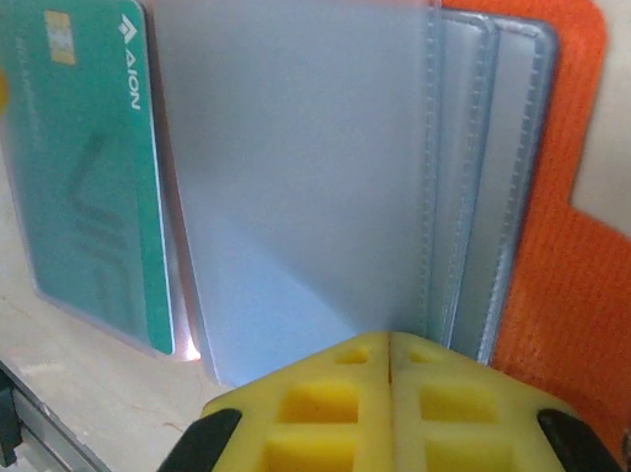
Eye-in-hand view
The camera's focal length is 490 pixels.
(1) does the gripper need to shift right to line up with the teal credit card located at (71,51)
(Y/N)
Solution: N.
(2) For the fingers to point straight at the small orange fold-over card holder located at (594,331), how much horizontal and vertical travel is needed? Measure in metres.
Solution: Right 0.03 metres and up 0.02 metres.
